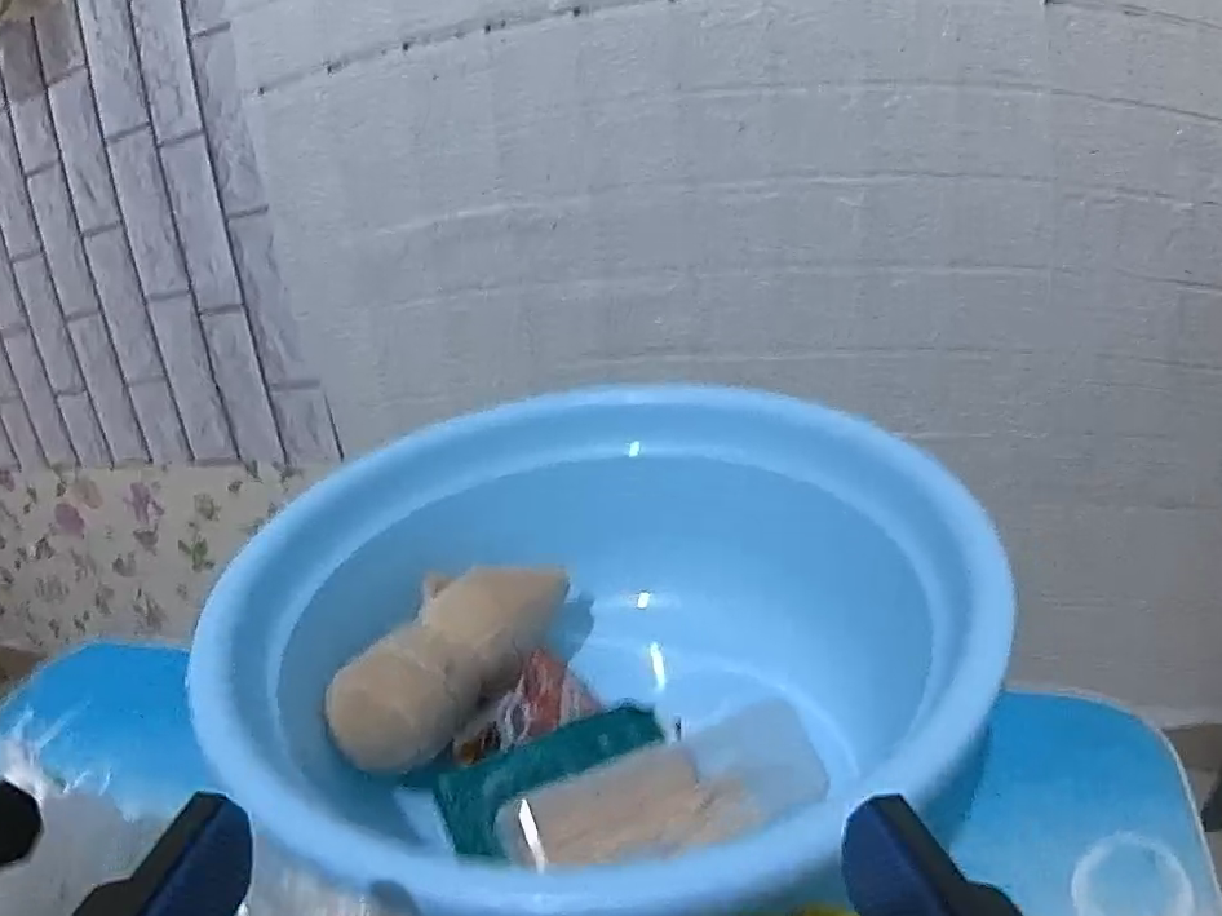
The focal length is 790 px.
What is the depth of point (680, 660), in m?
0.33
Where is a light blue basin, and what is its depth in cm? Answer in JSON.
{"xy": [753, 548], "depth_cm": 32.0}
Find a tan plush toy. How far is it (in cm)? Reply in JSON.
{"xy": [410, 694], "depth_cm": 26.4}
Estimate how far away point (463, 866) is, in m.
0.15
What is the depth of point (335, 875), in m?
0.15
